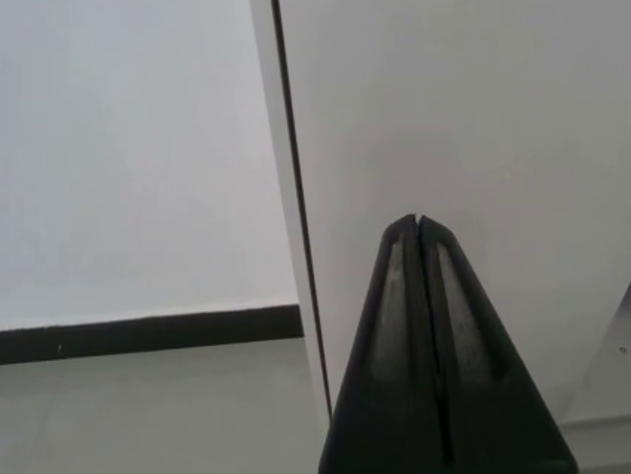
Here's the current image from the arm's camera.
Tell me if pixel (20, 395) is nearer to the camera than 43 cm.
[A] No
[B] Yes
A
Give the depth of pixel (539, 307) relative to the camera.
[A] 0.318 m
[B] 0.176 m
A
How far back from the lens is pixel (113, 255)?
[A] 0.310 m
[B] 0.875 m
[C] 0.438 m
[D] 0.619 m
D
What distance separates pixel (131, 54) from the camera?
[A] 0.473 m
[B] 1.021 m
A
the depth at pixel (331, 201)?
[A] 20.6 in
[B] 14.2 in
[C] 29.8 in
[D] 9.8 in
D
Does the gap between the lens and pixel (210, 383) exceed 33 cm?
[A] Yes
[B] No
A
